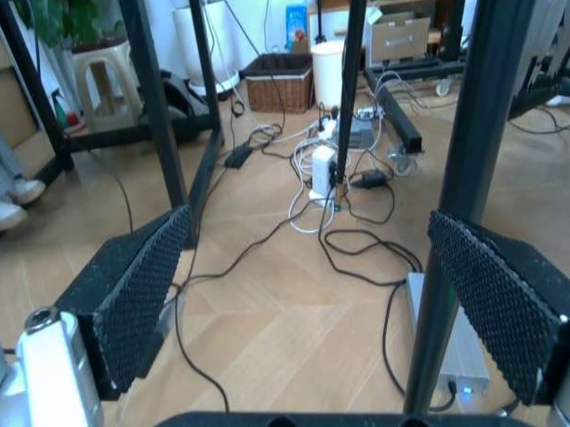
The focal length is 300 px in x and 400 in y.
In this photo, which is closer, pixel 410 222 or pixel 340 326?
pixel 340 326

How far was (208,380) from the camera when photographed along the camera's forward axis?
0.760 metres

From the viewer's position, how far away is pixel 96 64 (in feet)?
6.199

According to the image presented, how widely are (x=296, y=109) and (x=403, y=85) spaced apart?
0.749 m

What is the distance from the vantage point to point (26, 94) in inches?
85.21

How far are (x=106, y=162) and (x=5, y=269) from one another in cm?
68.4

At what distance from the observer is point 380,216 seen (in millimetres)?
1125

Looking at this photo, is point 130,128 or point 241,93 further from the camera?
point 241,93

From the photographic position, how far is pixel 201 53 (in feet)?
4.940

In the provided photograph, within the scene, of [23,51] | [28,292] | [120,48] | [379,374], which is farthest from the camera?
[120,48]

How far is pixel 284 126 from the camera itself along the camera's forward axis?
5.891 ft

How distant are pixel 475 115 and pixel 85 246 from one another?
136.6cm

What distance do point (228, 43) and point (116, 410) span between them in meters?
1.964

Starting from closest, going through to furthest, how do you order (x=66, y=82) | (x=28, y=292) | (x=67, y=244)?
(x=28, y=292)
(x=67, y=244)
(x=66, y=82)

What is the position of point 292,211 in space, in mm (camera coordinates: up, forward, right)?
(6, 1211, 31)

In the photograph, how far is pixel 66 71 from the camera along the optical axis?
6.735ft

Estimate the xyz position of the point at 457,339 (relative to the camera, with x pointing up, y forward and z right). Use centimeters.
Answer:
(-22.4, 70.9, 40.8)

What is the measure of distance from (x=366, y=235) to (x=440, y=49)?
1.265m

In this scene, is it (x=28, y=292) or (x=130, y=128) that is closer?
(x=28, y=292)

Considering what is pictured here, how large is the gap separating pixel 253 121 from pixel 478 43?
5.595ft

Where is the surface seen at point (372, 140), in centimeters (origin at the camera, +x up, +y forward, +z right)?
(26.7, 148.1, 43.1)

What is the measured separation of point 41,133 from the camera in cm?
220.9

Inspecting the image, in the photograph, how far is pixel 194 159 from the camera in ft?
5.360
